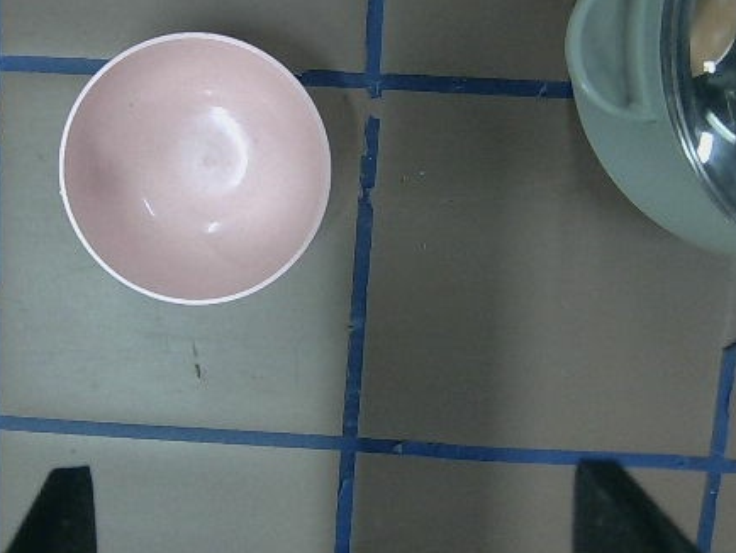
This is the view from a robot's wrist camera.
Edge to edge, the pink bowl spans 0.146 m.
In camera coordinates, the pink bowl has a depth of 0.485 m.
